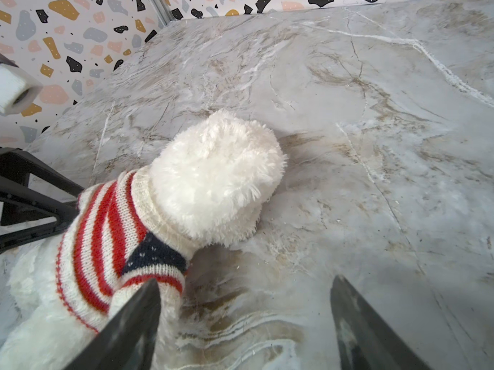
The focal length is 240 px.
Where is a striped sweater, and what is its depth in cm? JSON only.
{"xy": [122, 247], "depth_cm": 18.2}
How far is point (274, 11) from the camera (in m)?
0.602
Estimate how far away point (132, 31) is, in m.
0.762
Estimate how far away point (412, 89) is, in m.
0.290
